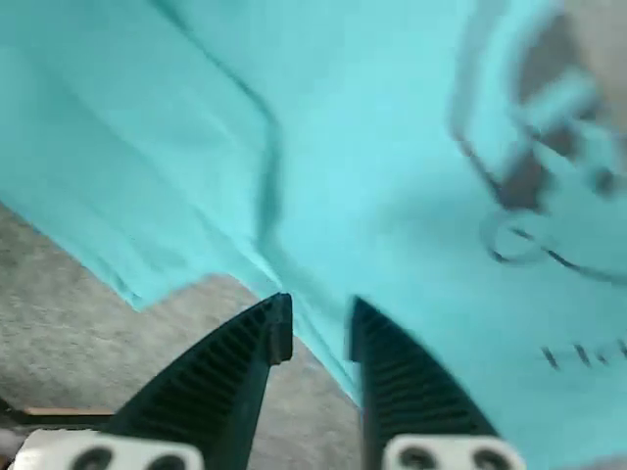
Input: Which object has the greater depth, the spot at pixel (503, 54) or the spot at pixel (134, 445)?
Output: The spot at pixel (503, 54)
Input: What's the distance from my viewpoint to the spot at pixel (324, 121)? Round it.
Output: 7 inches
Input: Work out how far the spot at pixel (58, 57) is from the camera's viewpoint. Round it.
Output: 6 inches
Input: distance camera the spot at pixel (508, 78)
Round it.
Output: 6 inches
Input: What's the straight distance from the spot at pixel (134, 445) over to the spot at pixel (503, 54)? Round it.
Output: 6 inches
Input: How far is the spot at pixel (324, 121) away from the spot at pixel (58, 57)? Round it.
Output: 4 inches
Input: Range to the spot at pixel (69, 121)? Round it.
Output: 7 inches
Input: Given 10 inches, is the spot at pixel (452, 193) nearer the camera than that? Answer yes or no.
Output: Yes
